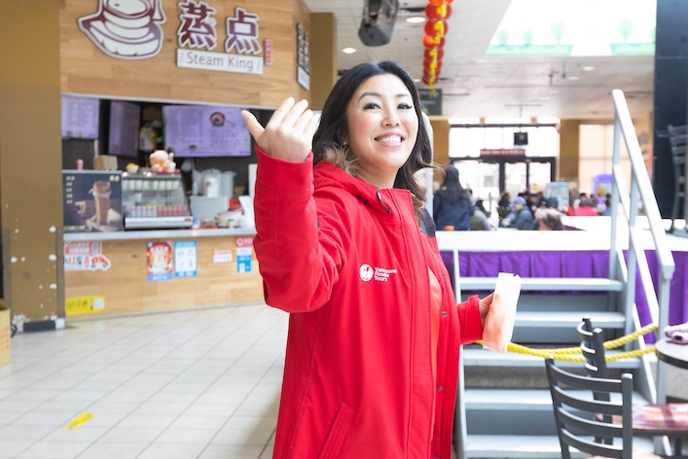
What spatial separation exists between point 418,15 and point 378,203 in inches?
425

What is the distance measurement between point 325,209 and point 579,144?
2819 cm

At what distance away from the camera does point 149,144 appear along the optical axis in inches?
392

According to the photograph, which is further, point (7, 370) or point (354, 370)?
point (7, 370)

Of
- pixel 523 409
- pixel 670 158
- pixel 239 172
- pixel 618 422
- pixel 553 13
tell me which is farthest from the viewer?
pixel 553 13

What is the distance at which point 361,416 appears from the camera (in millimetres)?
1287

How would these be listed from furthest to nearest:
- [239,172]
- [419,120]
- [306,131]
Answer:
[239,172], [419,120], [306,131]

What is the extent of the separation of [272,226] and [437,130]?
27.2m

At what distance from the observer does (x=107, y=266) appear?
860 cm

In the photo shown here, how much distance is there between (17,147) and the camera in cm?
782

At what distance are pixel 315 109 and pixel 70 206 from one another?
4.19m

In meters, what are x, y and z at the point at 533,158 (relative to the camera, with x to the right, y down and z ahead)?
(6.84, -2.58, 28.40)

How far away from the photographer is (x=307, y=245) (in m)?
1.10

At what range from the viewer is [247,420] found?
4.88 m

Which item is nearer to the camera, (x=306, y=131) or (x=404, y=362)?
(x=306, y=131)

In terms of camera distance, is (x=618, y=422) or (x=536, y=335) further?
(x=536, y=335)

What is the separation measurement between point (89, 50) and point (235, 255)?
2.85 m

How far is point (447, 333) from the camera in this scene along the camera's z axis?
58.7 inches

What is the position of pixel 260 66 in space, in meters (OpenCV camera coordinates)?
(-1.01, -1.97, 9.65)

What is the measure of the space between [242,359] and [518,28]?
10570 mm

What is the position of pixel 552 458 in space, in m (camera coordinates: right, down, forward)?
(1.02, 1.12, 3.80)

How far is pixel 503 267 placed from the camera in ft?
15.5

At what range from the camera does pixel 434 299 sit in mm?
1461
